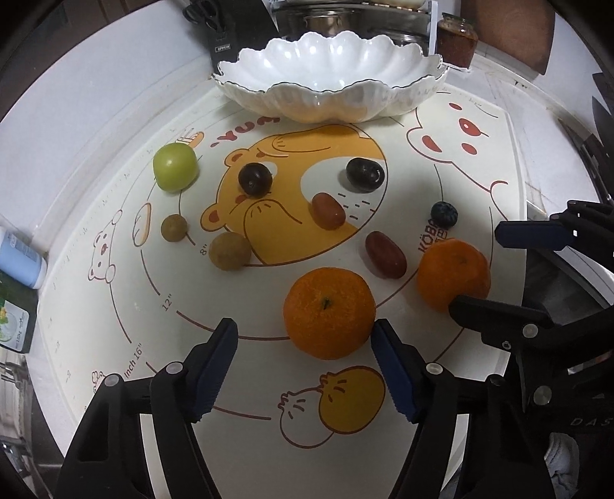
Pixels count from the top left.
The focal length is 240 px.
**Okay, how far behind point 470,300 does point 160,111 sit?**
Something like 24.6 centimetres.

**Guess how far point 494,253 is from the lens.**
That's 13.9 centimetres.

**How far does point 422,340 lie from the point of view of this shot?**
Maybe 12.4 centimetres.

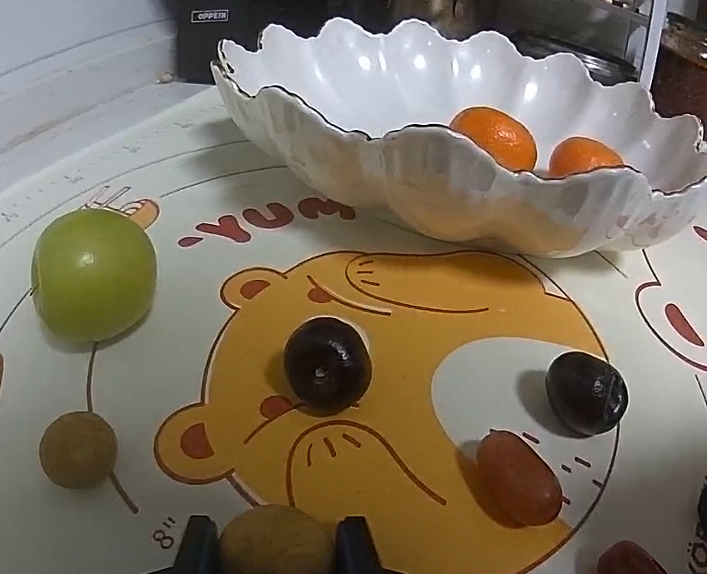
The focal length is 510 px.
**Okay, how far behind point 532,441 does point 606,49 sit?**
Something like 46.5 centimetres.

**Guess how far point 108,336 is from the lens.**
That's 16.5 centimetres.

**How far does point 301,381 lie from the point of view of this shot?**
Maybe 14.8 centimetres.

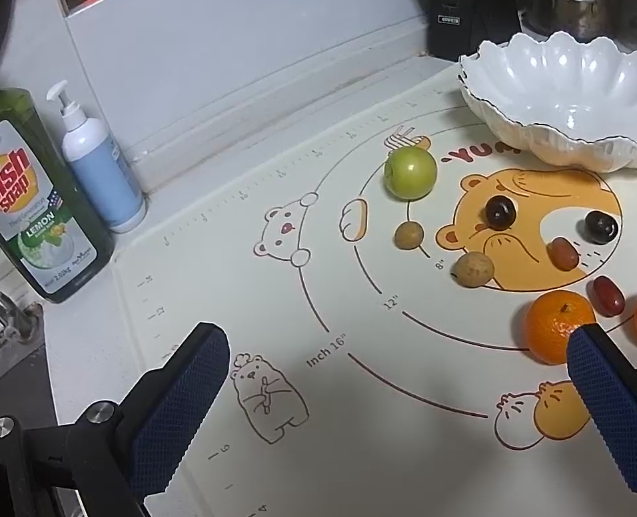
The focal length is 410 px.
**Okay, how far behind point 266,436 does point 216,293 sit?**
Something like 10.0 centimetres.

**Guess how far point 324,374 is from the lens.**
That's 27.4 centimetres.

**How far does point 110,391 lie from the point of view of this shot?**
Maybe 30.6 centimetres.

